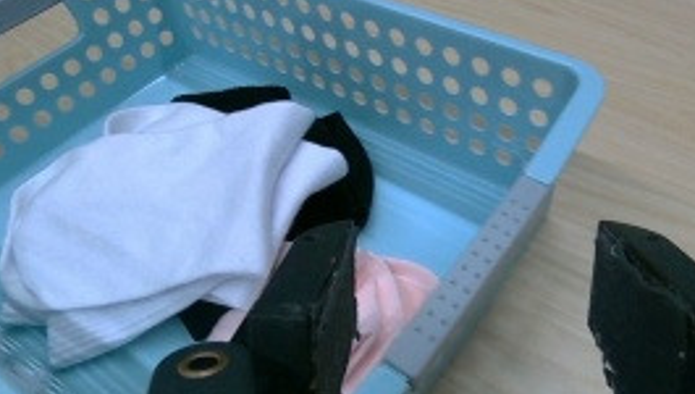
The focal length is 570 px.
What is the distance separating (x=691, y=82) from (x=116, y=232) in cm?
32.0

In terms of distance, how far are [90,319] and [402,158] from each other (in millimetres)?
166

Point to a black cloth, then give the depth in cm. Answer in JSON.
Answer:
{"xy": [355, 179], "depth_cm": 28.1}

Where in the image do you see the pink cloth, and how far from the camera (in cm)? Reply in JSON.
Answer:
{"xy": [386, 295], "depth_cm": 23.4}

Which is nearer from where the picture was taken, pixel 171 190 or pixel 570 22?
pixel 171 190

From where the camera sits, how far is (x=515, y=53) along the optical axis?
0.755ft

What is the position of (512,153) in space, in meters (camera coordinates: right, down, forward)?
(0.078, -0.020, 0.263)

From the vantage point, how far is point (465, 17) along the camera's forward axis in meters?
0.397

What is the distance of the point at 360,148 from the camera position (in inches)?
11.83

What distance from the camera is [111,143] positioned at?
281 mm

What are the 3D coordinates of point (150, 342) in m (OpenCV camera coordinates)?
(-0.086, 0.065, 0.262)

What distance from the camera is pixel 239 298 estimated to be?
0.232m

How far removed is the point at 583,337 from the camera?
228 mm

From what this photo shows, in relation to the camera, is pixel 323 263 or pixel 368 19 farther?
pixel 368 19

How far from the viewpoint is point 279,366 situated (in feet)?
0.241

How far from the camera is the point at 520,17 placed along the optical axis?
0.387 metres

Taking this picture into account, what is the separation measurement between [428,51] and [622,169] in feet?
0.398

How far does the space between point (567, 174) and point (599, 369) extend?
109 mm

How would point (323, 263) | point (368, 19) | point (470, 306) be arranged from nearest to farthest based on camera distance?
1. point (323, 263)
2. point (470, 306)
3. point (368, 19)

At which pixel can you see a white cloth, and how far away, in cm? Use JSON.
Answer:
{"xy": [150, 216], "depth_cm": 25.7}
